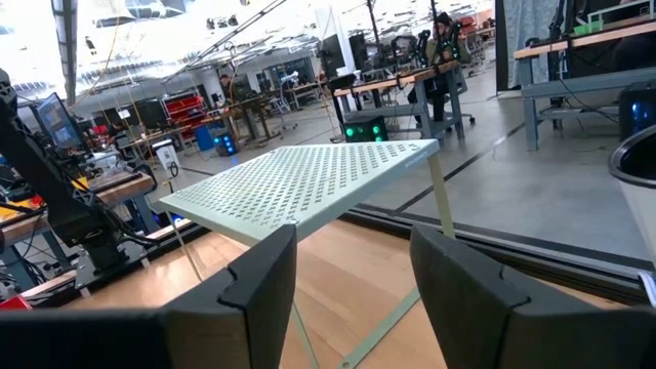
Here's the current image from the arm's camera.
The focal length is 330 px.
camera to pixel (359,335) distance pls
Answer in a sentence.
Pixel (359,335) lies at roughly 1.1 feet from the camera.
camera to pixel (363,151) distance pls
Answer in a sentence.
Pixel (363,151) lies at roughly 1.3 feet from the camera.
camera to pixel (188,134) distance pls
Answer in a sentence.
Pixel (188,134) lies at roughly 15.7 feet from the camera.
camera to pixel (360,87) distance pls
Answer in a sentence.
Pixel (360,87) lies at roughly 9.0 feet from the camera.
